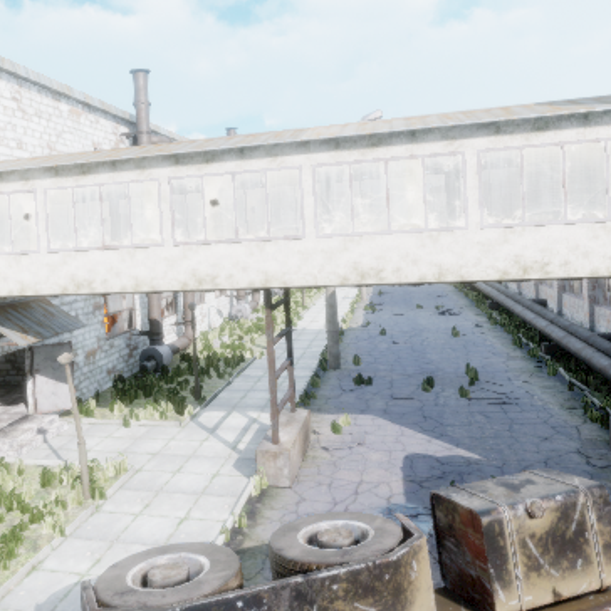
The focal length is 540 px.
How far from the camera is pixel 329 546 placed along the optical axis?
5.23m

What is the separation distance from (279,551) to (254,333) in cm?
2522

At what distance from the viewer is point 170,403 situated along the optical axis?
17738 mm

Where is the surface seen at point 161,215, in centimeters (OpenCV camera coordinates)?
(-324, -203, 1162)

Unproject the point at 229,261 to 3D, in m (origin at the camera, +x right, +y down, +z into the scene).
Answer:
(-1.70, -1.00, 11.53)

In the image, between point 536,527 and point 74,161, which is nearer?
point 536,527

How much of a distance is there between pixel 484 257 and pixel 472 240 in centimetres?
39

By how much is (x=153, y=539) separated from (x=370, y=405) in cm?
905

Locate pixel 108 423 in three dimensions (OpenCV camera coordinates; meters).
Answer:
(-6.25, 3.65, 16.78)

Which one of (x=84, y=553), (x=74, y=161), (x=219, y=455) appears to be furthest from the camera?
(x=219, y=455)

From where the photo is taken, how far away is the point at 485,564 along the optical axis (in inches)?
199

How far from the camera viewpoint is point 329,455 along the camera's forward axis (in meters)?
14.1

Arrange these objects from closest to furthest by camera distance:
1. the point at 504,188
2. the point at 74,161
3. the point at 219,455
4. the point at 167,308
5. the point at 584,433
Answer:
the point at 74,161
the point at 219,455
the point at 584,433
the point at 167,308
the point at 504,188

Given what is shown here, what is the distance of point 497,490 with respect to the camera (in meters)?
5.52

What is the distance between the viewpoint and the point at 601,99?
11.0m

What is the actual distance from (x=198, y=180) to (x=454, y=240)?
7.64 metres

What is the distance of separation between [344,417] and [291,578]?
1167 centimetres

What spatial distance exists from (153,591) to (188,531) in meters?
6.63

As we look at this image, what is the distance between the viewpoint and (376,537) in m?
5.23

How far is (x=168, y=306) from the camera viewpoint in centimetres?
2871

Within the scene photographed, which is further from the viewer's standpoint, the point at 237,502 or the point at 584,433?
the point at 584,433

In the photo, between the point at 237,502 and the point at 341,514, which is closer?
the point at 341,514

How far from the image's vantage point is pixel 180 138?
91.4 feet
